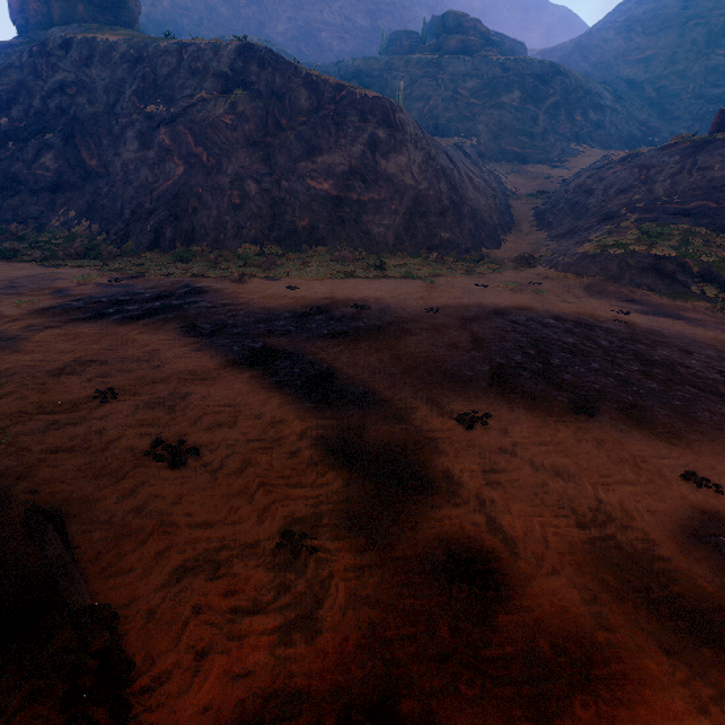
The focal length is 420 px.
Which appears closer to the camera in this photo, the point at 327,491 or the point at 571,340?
the point at 327,491

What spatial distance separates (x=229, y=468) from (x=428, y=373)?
214 inches

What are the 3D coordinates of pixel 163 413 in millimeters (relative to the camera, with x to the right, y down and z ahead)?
(-3738, 948, 7757)

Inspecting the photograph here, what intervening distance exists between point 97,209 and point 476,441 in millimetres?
27994

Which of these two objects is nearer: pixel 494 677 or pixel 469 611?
pixel 494 677

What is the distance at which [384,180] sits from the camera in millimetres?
26104

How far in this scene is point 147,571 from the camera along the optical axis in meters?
4.67

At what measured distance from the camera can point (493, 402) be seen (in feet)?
29.6

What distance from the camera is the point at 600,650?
4.25 metres

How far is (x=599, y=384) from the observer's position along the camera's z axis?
1025 cm

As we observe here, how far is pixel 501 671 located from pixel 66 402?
27.2 ft

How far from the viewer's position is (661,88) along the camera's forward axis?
60.7 m

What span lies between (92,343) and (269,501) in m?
7.83

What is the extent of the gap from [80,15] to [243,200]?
120ft

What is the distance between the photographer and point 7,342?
10298mm

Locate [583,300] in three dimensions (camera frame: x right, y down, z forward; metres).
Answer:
(9.36, -2.65, 18.16)

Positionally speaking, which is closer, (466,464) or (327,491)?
(327,491)

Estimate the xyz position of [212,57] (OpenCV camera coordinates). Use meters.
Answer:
(-10.93, -22.10, 30.08)

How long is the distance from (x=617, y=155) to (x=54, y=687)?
42637 mm

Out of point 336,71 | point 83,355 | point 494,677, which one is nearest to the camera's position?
point 494,677

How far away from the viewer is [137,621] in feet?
13.5

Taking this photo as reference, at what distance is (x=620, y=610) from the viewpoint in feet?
15.4

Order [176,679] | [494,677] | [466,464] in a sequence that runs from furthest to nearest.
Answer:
[466,464]
[494,677]
[176,679]
